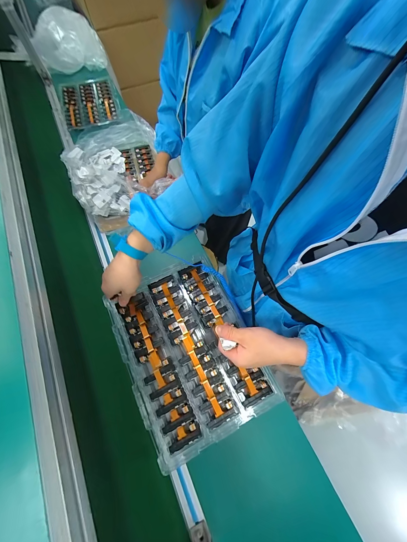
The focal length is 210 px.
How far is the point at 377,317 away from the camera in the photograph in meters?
0.24

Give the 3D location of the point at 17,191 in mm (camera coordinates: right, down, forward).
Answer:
(-321, -137, 371)

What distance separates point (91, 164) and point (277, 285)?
88.0cm

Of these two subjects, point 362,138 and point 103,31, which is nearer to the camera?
point 362,138

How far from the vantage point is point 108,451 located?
0.63m

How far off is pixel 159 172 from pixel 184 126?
216 mm

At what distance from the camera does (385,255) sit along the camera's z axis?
0.20m

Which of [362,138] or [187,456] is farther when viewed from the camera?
[187,456]

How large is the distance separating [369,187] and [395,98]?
6.3 centimetres

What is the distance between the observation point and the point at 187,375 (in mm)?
465

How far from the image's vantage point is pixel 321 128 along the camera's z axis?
20.5 centimetres

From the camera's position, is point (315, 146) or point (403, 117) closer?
point (403, 117)

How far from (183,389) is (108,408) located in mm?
405

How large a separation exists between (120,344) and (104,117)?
1112 millimetres

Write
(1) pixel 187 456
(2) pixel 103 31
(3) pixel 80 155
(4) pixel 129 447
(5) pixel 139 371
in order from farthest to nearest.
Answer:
(2) pixel 103 31 → (3) pixel 80 155 → (4) pixel 129 447 → (5) pixel 139 371 → (1) pixel 187 456

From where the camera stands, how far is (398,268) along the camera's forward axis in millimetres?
203

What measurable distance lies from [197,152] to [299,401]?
1.03 metres

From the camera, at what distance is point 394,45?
153 millimetres

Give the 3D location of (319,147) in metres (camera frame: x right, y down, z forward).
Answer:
(0.116, -0.124, 0.215)

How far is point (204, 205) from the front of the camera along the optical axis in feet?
1.34

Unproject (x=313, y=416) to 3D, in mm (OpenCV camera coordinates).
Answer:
(483, 635, 938)

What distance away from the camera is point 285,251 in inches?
12.20

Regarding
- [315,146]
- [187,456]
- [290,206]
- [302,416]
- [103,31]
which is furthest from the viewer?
[103,31]
